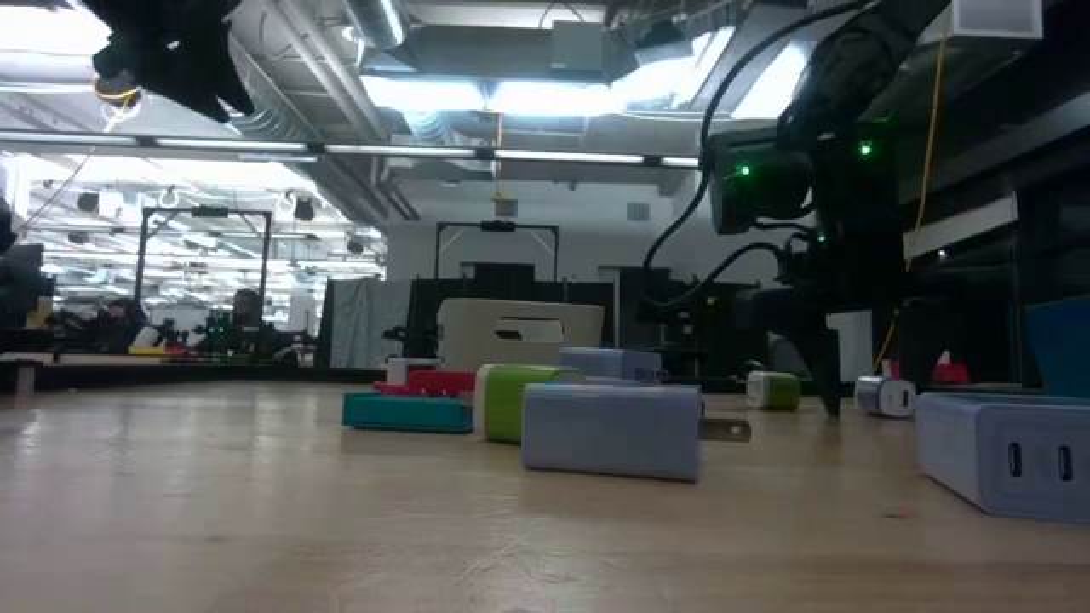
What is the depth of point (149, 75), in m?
0.503
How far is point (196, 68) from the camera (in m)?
0.470
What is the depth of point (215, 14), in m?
0.433
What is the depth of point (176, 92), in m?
0.519
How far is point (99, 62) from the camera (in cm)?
50.3
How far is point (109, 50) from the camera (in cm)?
49.9
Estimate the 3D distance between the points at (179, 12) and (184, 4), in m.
0.007
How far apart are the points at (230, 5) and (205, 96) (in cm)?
12.8
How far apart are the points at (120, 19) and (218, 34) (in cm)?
7.2
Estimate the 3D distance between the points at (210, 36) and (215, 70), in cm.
3.3
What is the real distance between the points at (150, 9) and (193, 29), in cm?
7.0
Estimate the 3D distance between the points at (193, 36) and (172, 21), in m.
0.016
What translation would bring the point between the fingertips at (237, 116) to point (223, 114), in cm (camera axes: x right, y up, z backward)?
-1.9, 0.5, -1.0
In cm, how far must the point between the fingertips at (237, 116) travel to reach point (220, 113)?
2.3
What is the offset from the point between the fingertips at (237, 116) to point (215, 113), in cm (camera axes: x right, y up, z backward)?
-2.4, 0.5, -0.3
